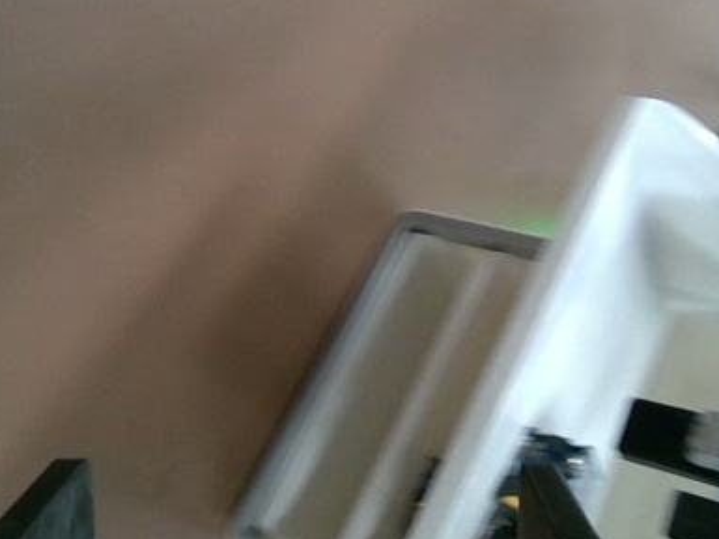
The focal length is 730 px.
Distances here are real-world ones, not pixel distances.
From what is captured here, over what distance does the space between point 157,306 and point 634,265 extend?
275 millimetres

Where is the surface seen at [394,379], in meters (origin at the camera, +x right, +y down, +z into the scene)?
(0.028, 0.086, 0.574)

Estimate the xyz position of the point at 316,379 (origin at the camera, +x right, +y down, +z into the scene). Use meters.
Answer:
(-0.032, 0.082, 0.546)

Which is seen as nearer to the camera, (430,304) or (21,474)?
(21,474)

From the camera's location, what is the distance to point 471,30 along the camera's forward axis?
60.9 cm

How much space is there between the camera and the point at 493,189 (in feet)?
2.338

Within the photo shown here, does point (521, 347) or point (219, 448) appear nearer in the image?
point (521, 347)

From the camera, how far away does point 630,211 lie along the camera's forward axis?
377mm

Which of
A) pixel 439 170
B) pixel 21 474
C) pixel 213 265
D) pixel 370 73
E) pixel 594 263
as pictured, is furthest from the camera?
pixel 439 170

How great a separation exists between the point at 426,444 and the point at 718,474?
243 mm

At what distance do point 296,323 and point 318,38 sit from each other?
0.201 metres

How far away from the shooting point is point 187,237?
427 millimetres

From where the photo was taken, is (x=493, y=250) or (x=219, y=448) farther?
(x=493, y=250)

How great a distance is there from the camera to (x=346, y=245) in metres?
0.548

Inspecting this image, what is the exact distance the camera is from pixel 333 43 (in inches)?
18.91

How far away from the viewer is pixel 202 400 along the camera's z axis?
18.61 inches

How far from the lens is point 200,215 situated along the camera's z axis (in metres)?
0.430

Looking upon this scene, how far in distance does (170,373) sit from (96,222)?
11.4cm

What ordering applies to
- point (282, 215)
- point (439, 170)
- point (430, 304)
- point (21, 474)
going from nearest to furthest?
1. point (21, 474)
2. point (282, 215)
3. point (430, 304)
4. point (439, 170)

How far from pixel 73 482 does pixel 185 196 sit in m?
0.290

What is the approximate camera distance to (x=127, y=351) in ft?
1.360

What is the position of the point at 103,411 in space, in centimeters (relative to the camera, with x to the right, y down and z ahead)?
(-14.5, 8.0, 41.3)

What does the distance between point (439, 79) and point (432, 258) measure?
5.82 inches
